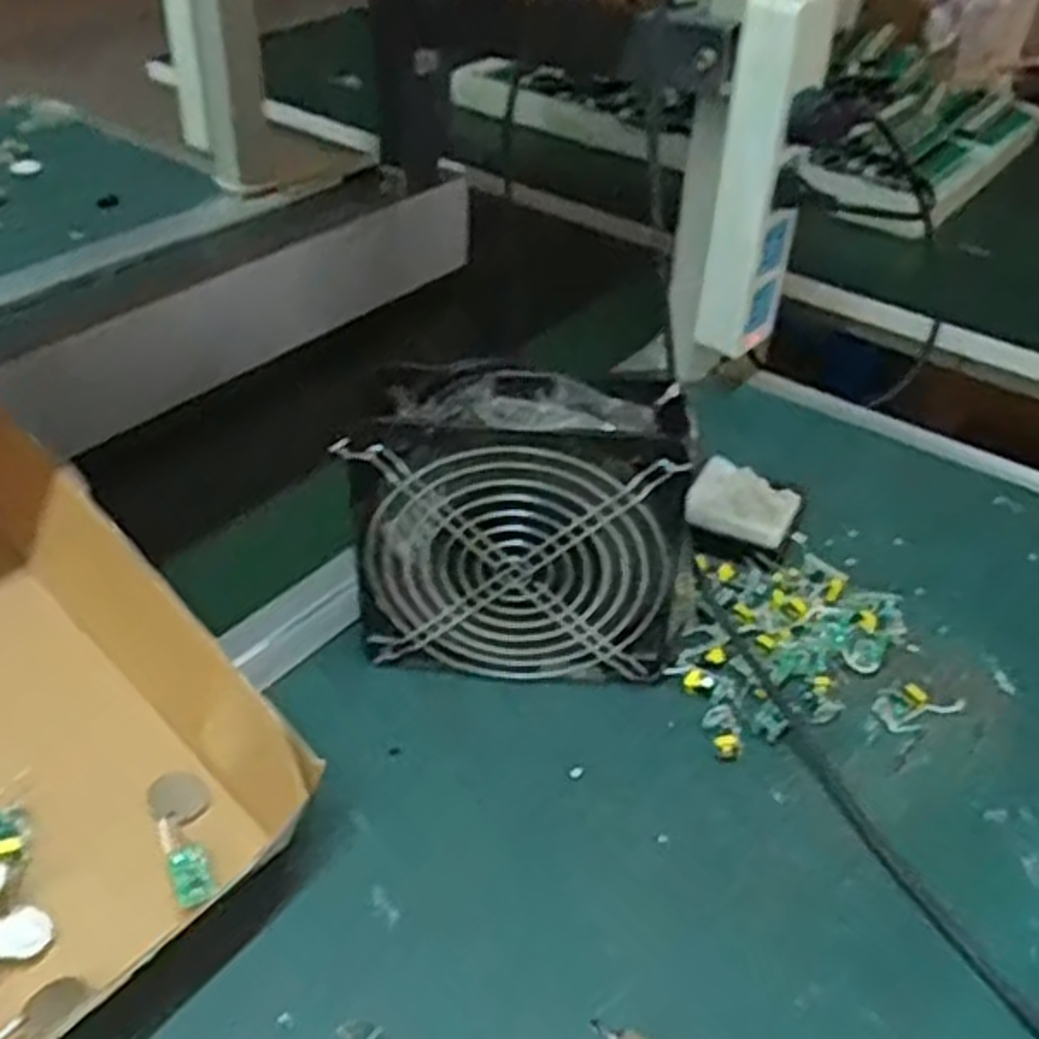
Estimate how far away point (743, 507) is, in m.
0.632
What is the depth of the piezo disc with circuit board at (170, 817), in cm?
45.2
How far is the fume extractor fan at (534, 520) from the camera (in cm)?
51.9
